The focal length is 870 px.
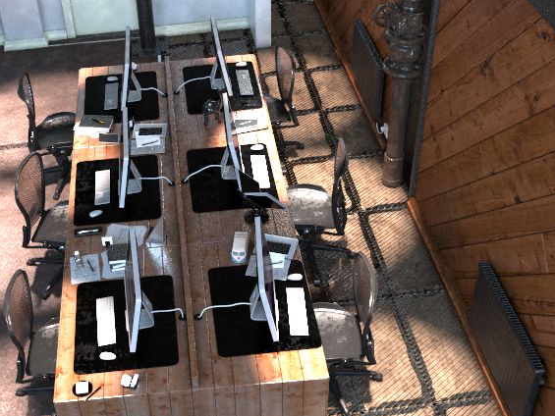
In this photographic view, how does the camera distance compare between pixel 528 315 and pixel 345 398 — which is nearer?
pixel 528 315

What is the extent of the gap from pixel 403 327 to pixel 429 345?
26cm

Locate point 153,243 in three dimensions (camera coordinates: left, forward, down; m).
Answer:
(0.93, 6.49, 0.27)

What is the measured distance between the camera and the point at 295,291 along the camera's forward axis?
6.08m

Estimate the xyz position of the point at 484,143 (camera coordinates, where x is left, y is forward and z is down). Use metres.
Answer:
(-1.42, 6.15, -0.44)

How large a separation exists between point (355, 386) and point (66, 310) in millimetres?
2163

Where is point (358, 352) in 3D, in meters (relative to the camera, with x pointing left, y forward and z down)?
(-0.55, 6.05, 1.00)

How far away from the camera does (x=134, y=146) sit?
7442 millimetres

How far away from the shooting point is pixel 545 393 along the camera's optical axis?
561 cm

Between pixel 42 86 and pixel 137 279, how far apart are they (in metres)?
4.91

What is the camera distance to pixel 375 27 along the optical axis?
8593 mm

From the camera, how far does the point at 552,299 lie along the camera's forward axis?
17.6ft

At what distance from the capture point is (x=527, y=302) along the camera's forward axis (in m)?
5.74

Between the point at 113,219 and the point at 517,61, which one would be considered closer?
the point at 517,61

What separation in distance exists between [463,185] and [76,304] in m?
3.01

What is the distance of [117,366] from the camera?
18.2 ft

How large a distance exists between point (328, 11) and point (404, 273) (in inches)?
174

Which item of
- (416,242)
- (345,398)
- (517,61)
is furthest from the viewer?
(416,242)

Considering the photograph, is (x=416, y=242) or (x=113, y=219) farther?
(x=416, y=242)

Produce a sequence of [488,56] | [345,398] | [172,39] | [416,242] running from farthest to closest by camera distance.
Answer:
[172,39], [416,242], [345,398], [488,56]

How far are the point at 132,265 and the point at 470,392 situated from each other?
263cm

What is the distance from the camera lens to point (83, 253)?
6.41 meters

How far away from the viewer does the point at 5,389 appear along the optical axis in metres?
6.33
